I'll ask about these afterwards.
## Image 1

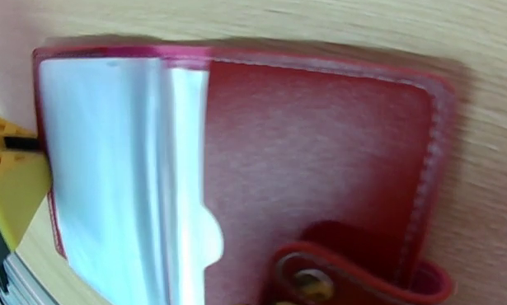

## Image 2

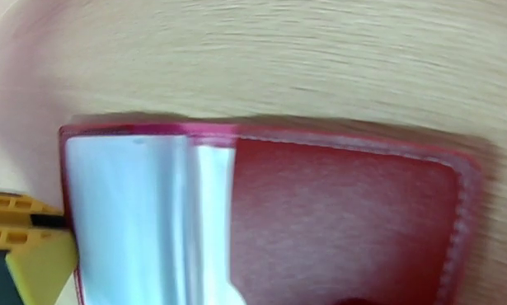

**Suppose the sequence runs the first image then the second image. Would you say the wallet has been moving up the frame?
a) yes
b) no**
b

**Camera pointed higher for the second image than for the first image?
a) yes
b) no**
a

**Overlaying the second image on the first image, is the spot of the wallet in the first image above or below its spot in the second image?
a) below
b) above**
b

